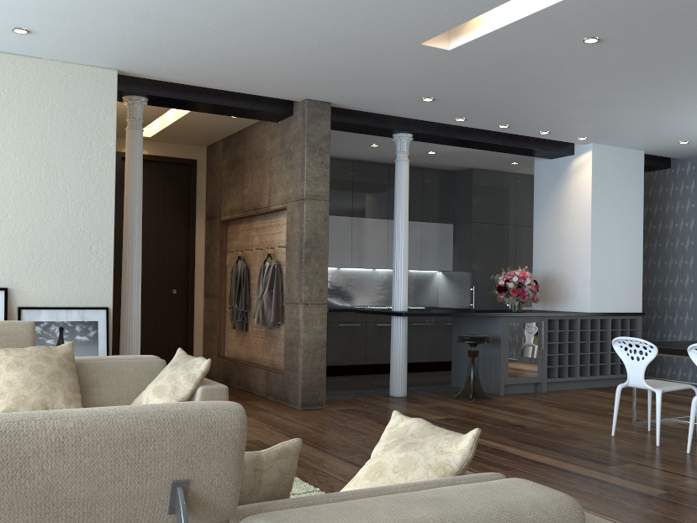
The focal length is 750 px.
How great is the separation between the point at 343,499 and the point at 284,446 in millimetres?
190

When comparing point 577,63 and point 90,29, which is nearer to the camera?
point 90,29

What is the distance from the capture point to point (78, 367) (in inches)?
182

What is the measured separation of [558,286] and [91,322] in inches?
231

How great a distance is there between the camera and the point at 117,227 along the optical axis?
915 centimetres

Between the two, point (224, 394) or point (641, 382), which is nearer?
point (224, 394)

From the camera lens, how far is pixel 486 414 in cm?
707

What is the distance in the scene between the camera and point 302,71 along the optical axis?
6.32 metres

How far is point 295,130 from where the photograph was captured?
291 inches

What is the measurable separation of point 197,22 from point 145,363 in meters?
2.36

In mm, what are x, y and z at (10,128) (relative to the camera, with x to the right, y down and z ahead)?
(-2679, -1056, 5910)

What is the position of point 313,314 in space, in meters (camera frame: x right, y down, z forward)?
(-0.34, 0.51, 7.19)

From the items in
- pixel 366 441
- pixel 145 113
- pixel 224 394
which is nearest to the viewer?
pixel 224 394

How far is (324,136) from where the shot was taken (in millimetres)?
7291

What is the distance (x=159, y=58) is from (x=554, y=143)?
16.9 ft

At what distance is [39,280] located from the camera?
5983mm

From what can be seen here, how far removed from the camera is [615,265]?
9.28 m

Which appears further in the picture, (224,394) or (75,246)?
(75,246)

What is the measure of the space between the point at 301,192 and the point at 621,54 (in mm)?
3087

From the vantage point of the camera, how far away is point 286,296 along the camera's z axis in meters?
7.47

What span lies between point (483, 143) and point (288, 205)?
2635 millimetres

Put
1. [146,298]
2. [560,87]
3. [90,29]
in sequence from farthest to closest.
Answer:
[146,298]
[560,87]
[90,29]

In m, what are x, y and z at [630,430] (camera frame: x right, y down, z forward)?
(2.42, 1.46, 6.39)
